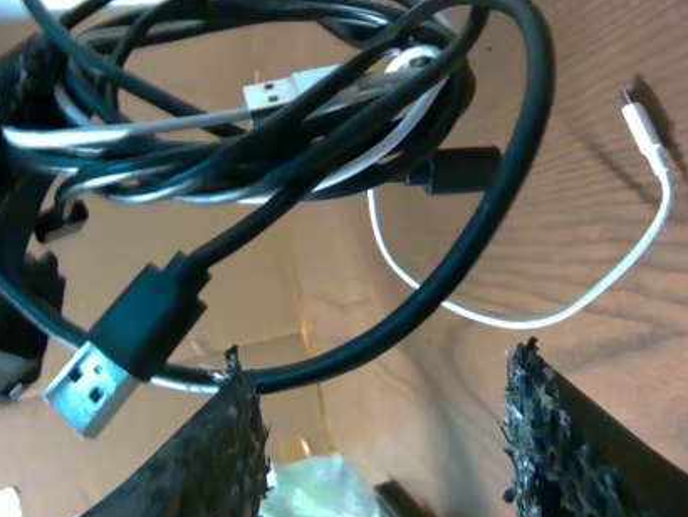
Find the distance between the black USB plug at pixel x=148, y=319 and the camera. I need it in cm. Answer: 9.7 centimetres
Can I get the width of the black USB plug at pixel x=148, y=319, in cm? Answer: 1.5 centimetres
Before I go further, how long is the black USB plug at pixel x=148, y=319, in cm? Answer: 3.4 centimetres
